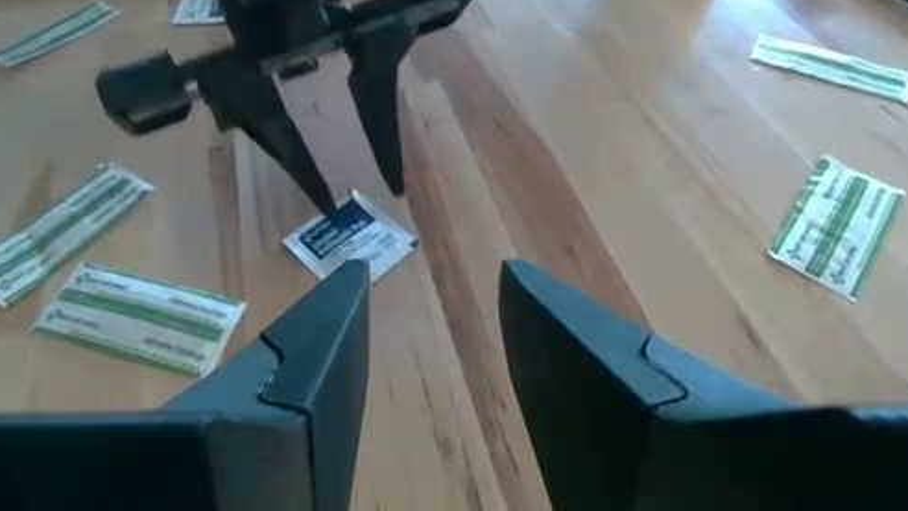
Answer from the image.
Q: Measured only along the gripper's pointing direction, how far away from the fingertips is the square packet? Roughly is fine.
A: 7 in
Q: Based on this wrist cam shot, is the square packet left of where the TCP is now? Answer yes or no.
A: Yes
